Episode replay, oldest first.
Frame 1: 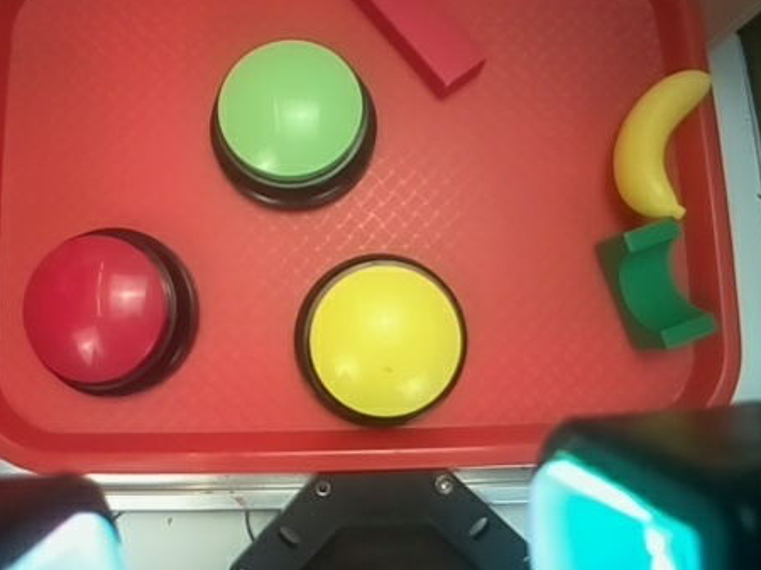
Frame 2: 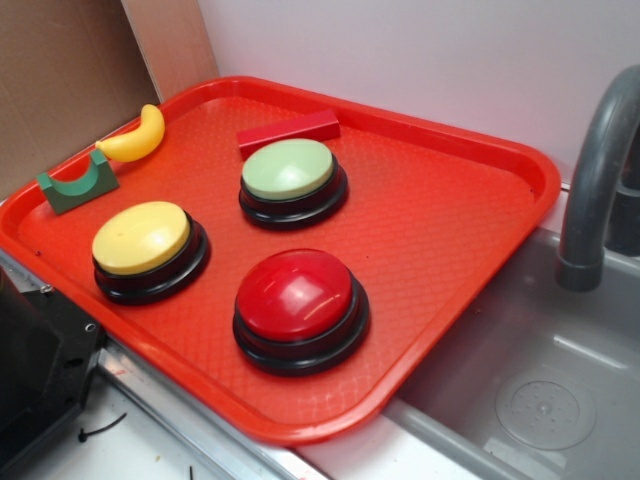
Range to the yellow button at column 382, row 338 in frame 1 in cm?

about 25.5 centimeters

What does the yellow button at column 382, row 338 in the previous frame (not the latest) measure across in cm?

about 7.9 centimeters

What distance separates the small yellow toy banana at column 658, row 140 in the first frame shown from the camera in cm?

about 27.7 centimeters

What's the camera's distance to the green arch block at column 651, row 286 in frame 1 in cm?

about 28.1 centimeters

